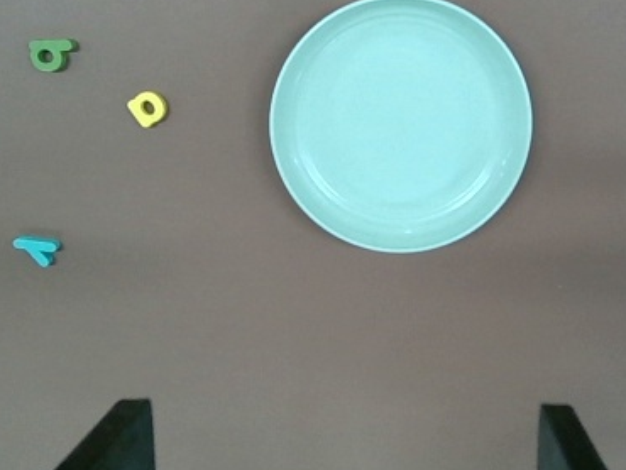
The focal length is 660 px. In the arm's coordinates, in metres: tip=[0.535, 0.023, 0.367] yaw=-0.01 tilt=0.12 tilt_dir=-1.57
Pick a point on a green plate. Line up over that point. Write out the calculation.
Green plate: at (403, 122)
Going straight down, the gripper lands at: (375, 149)
Offset right in the picture ~ 0.022 m
Offset up in the picture ~ 0.021 m
Picture right, in the arm's axes = (cos(yaw), sin(yaw)) = (cos(-0.01), sin(-0.01)) = (1.000, -0.010)
Picture up, in the arm's axes = (-sin(yaw), cos(yaw)) = (0.010, 1.000)
Move = offset right * picture right + offset up * picture up = 0.022 * (1.000, -0.010) + 0.021 * (0.010, 1.000) = (0.022, 0.021) m
Target = tip + move = (0.535, 0.023) + (0.022, 0.021) = (0.557, 0.044) m
Length of the move = sqrt(0.022**2 + 0.021**2) = 0.030 m
Lined up before moving (within 0.02 m)? 0.030 >= 0.02, so no
